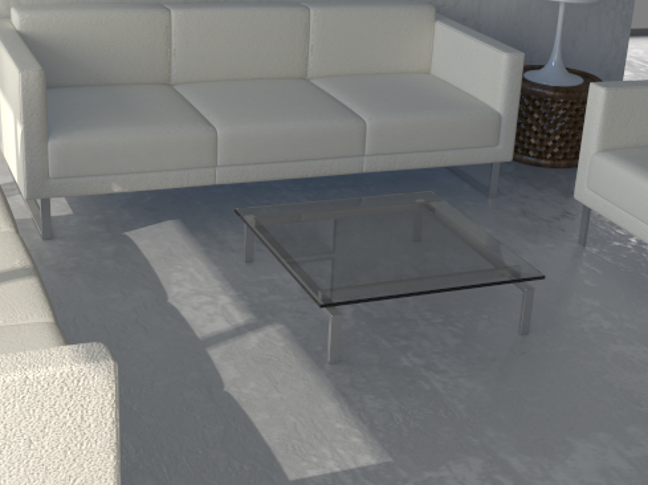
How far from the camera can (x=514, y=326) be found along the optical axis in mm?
3607

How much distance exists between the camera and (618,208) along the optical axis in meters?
4.01

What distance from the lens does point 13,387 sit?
6.58 ft

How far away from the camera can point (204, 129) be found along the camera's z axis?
4.12m

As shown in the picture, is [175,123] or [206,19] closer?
[175,123]

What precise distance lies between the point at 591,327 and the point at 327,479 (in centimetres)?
121

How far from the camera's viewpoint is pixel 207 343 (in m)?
3.41

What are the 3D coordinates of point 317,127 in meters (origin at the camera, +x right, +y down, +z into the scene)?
(-0.02, -0.41, 4.26)

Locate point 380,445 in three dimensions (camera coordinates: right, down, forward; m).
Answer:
(0.14, 0.51, 2.94)

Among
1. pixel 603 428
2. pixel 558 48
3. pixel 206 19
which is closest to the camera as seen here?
pixel 603 428

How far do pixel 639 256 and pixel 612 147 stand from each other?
0.41 metres

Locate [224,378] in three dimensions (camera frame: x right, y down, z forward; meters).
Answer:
(-0.27, 0.37, 3.23)

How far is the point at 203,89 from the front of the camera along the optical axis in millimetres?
4545

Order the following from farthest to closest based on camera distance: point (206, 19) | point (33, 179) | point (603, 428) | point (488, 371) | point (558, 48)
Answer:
point (558, 48)
point (206, 19)
point (33, 179)
point (488, 371)
point (603, 428)

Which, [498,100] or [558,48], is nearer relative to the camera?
[498,100]

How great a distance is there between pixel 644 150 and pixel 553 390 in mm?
1241

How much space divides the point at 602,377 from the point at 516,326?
1.21 feet

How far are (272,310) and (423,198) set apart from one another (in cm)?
77

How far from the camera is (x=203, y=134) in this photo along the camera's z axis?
4.11 m

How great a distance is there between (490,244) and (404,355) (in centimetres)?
55

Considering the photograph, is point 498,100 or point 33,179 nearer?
point 33,179

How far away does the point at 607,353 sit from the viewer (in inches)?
137

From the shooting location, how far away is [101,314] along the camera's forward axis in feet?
11.7
